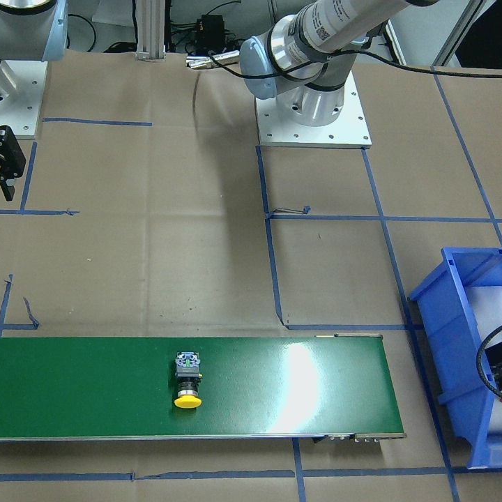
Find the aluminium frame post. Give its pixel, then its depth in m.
(150, 14), 1.088 m
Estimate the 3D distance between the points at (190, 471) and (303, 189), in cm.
60.1
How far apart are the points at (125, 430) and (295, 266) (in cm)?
44.4
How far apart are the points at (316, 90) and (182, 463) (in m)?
0.782
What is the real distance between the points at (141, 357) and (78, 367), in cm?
9.7
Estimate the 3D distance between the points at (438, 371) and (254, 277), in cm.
35.0
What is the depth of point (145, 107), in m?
1.118
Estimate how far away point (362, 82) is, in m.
1.202
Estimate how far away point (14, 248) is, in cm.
92.1
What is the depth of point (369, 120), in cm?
113.0
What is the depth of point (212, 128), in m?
1.094
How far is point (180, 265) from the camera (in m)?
0.918
